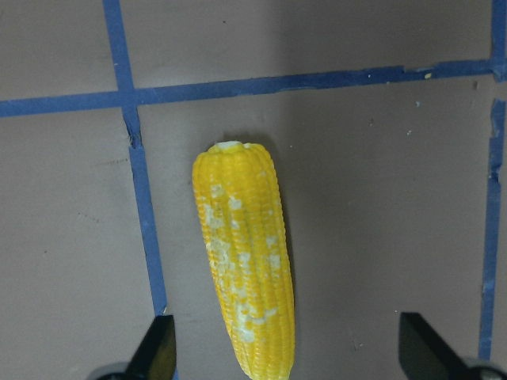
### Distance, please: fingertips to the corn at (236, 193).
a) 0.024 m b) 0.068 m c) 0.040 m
b

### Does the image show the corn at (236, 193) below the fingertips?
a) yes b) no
b

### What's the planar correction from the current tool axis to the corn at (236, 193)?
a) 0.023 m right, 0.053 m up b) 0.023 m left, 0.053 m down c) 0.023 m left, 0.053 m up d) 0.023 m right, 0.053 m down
c

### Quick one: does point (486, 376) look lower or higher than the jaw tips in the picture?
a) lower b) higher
a

